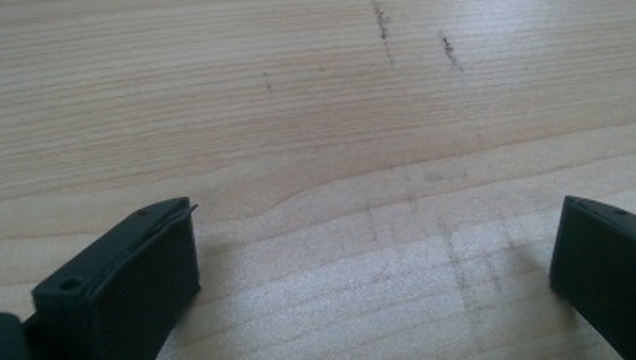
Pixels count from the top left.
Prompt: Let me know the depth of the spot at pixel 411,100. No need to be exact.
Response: 13cm.

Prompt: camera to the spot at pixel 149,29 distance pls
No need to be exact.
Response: 15cm.

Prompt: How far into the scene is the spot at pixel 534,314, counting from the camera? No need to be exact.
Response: 9cm.

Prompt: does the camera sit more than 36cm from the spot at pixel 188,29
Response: No.

